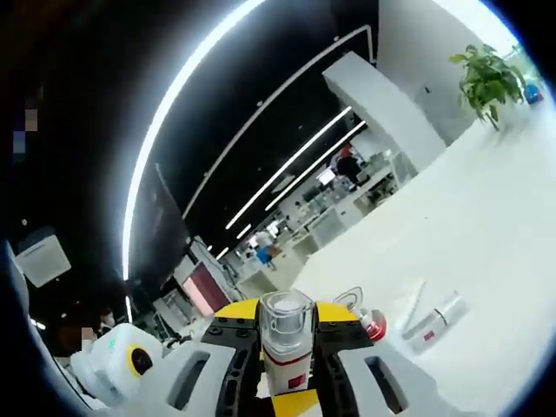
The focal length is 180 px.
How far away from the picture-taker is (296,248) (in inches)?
113.80

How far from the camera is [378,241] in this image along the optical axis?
63.1cm

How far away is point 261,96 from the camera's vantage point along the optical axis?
2.38 m

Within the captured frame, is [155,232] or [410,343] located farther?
[155,232]

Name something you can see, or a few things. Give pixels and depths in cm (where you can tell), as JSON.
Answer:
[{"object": "red band", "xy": [377, 327]}, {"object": "green potted plant", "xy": [485, 76]}, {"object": "white table", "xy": [486, 226]}, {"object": "white tube", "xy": [415, 301], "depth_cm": 25.3}]

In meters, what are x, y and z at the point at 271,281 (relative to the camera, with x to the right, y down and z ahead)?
(-0.323, 1.160, 3.197)

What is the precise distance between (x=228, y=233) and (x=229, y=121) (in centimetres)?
344.5

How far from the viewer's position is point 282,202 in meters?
5.08

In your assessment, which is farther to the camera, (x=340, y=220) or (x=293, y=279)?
(x=293, y=279)

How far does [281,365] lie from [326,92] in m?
4.34

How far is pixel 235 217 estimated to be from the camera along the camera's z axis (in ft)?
16.77

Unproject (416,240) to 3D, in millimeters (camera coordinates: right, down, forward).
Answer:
(355, 64, 422)

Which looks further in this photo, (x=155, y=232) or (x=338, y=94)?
(x=338, y=94)

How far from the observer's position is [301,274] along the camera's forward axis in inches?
40.08

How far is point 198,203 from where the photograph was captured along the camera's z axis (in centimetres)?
386.2

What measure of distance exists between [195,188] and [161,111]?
7.181 ft

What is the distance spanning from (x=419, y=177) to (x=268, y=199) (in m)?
4.60

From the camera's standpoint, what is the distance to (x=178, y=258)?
0.63 meters
